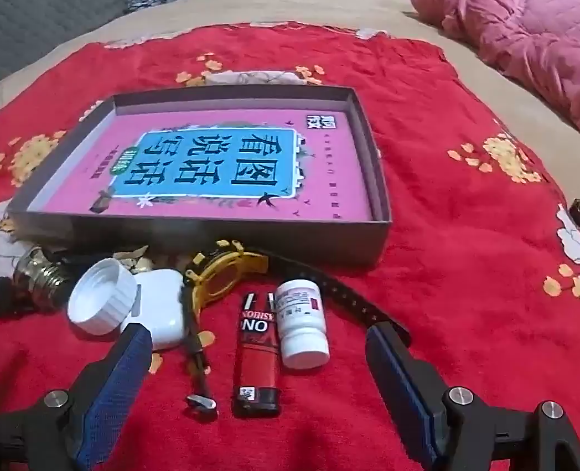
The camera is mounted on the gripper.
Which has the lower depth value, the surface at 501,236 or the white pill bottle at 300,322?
The white pill bottle at 300,322
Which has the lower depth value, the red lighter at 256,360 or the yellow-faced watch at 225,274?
The red lighter
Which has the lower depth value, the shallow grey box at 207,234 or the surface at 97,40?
The shallow grey box at 207,234
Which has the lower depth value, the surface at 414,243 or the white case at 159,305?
The white case at 159,305
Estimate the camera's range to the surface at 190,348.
17.8 centimetres
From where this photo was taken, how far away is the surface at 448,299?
20.7 centimetres
